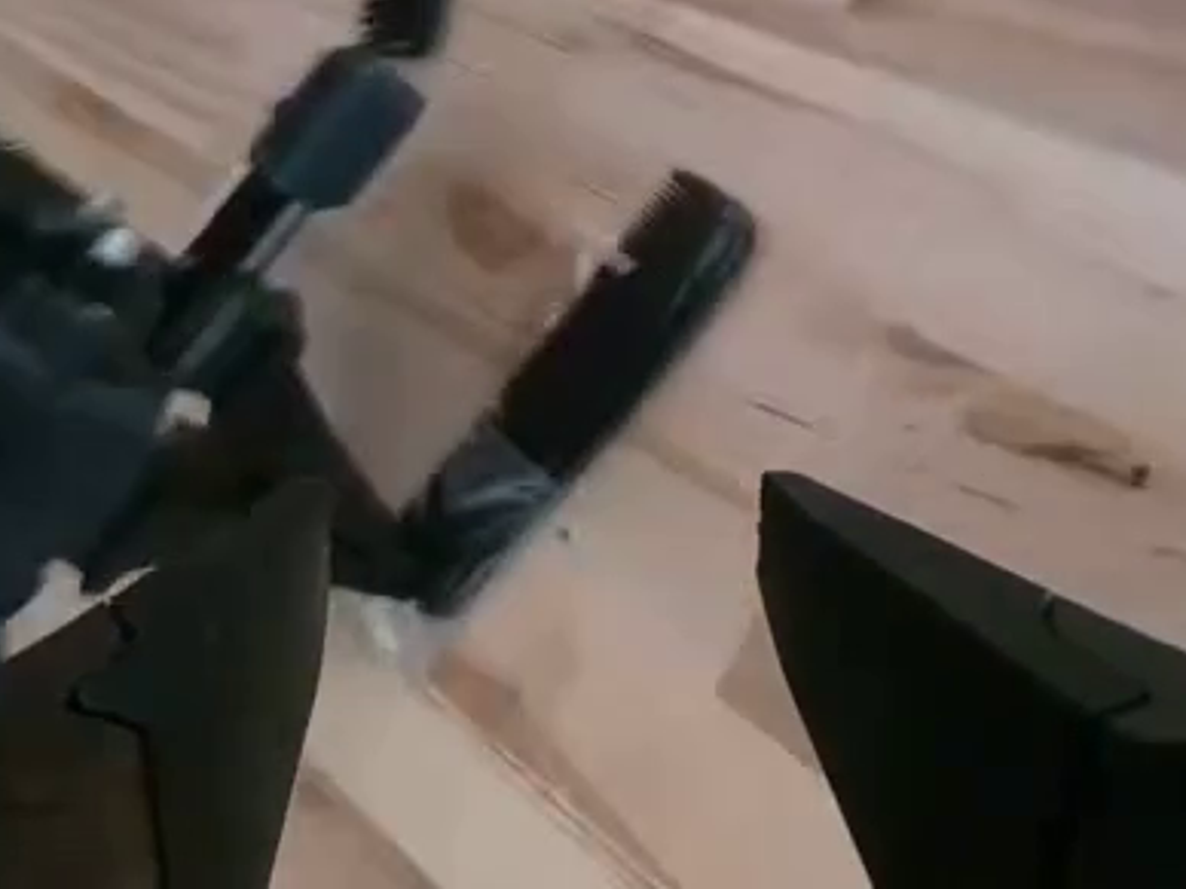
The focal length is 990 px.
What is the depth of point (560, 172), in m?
0.242
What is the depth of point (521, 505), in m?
0.243
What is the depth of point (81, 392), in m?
0.171
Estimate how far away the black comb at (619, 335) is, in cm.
24.8
